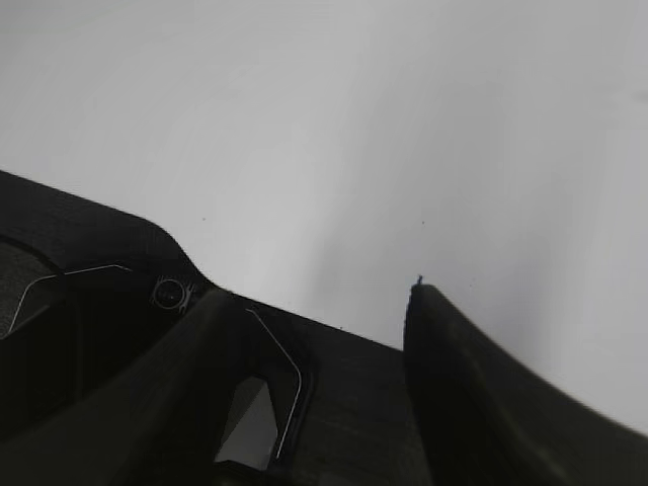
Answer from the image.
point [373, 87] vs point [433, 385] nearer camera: point [433, 385]
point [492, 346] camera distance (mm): 91
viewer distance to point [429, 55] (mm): 297
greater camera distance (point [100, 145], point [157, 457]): point [100, 145]
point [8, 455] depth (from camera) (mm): 60
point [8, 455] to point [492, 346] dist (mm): 75
